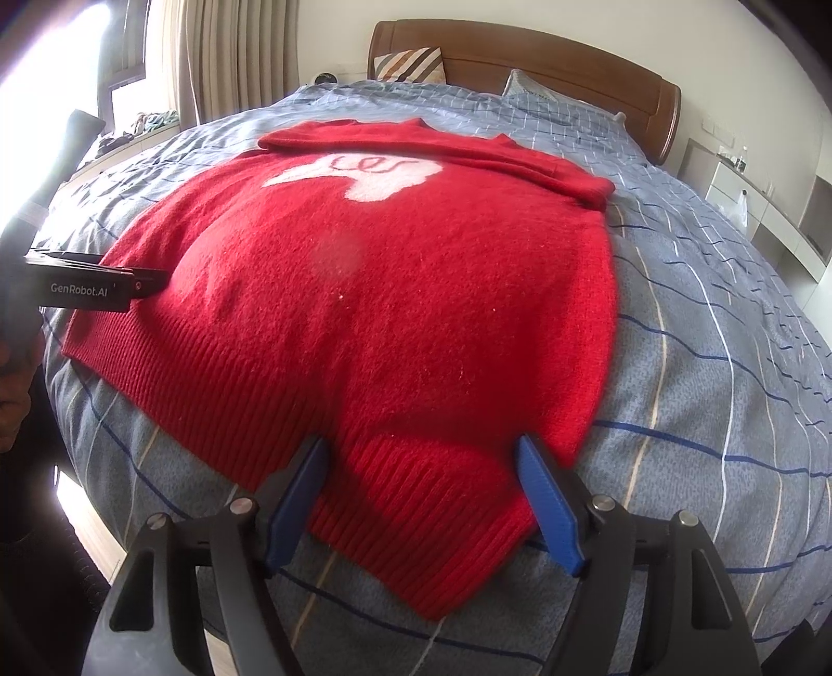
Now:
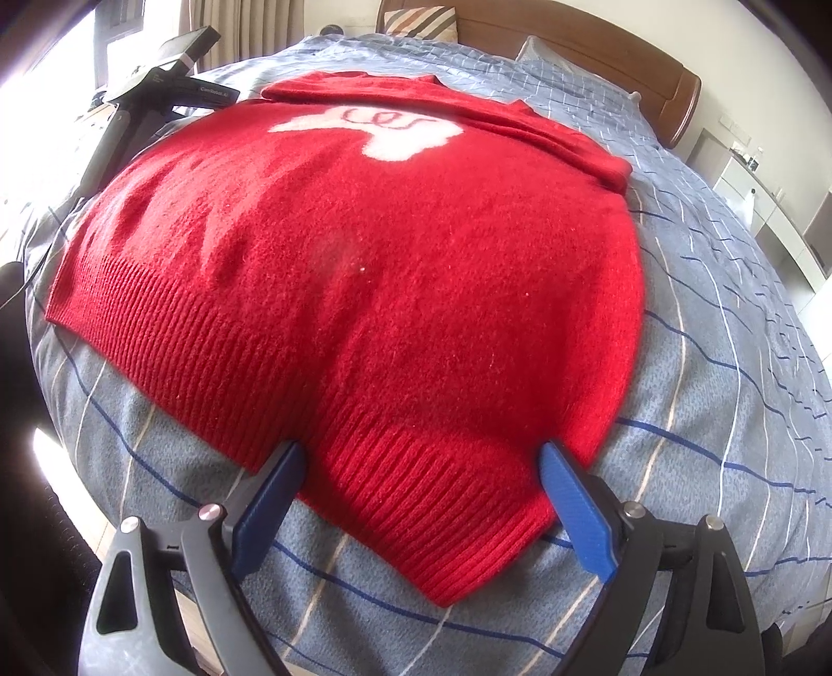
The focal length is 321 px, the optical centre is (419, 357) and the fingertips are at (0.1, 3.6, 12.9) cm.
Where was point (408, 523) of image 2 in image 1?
[391, 533]
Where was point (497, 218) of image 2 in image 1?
[466, 244]
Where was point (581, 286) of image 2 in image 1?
[550, 298]
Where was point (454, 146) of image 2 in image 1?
[432, 183]
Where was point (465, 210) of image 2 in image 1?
[435, 239]
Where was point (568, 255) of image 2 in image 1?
[536, 270]
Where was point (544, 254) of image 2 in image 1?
[511, 272]
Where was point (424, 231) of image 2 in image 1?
[397, 261]
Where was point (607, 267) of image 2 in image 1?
[577, 278]
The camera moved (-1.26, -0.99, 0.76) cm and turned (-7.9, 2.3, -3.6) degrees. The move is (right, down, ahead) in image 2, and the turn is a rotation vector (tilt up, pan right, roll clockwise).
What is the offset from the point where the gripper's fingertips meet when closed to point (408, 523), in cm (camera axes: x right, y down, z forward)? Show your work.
In image 1: (391, 533)
Lens distortion: large, but it has little effect on this depth
With the camera's turn undone = (391, 533) rotated by (7.9, -2.3, 3.6) degrees = (371, 478)
Shift in y = 478 - 523 = -45 px
Pixels from centre = 478 - 357 = 121 px
Depth = (focal length * move down - pixels from centre * move ahead) / shift = (321 * (-0.99) - 121 * 0.76) / (-45) = (-317.79 - 91.96) / (-45) = -409.75 / (-45) = 9.1 cm
Right of the camera: about -0.3 cm
Down from the camera: about 5.2 cm
Offset = (right, down, depth) - fingertips = (-0.3, 5.2, 9.1) - (0.1, 3.6, 12.9) = (-0.4, 1.6, -3.8) cm
Between the fingers? maybe
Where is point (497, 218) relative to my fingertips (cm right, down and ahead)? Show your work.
In image 1: (466, 244)
Lens distortion: too large to triangulate
Estimated depth: about 12.0 cm
Right of the camera: about 3.2 cm
Down from the camera: about -5.7 cm
Offset = (right, down, depth) - fingertips = (3.2, -5.7, 12.0) - (0.1, 3.6, 12.9) = (3.1, -9.3, -0.9) cm
Between the fingers? no
